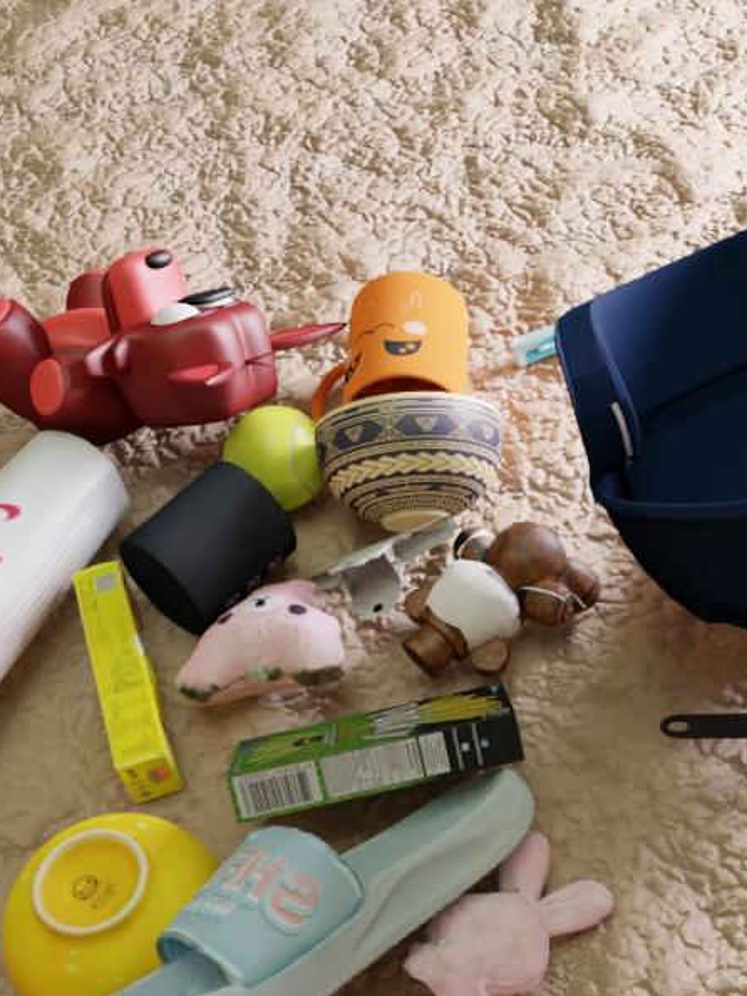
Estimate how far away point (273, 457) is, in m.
0.918
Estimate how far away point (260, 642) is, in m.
0.849
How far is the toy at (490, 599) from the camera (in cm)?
87.3
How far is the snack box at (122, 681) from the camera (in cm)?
87.3
